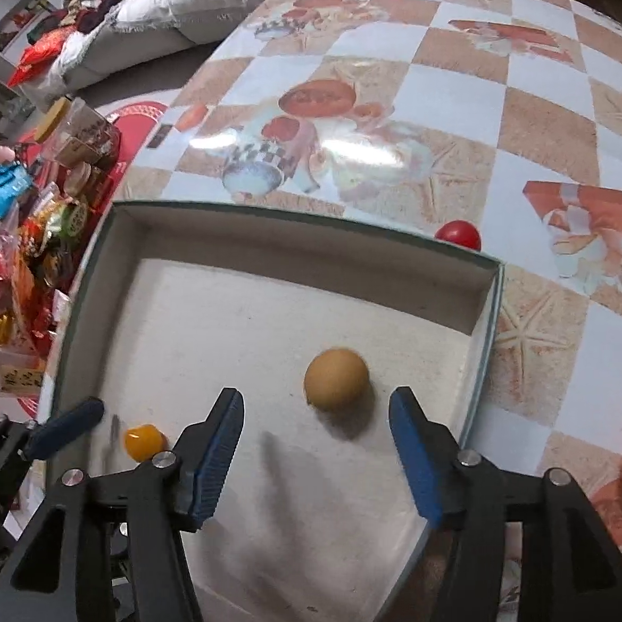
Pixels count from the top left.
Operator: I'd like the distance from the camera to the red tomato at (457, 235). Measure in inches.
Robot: The distance between the lens and the red tomato at (457, 235) is 4.8 inches.
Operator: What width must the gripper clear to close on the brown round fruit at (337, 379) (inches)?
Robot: The real width of the brown round fruit at (337, 379) is roughly 1.0 inches.
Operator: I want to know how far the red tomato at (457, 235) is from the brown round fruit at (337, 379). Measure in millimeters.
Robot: The red tomato at (457, 235) and the brown round fruit at (337, 379) are 75 millimeters apart.
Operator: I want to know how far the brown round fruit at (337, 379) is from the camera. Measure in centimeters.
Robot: The distance from the camera to the brown round fruit at (337, 379) is 11.5 centimeters.
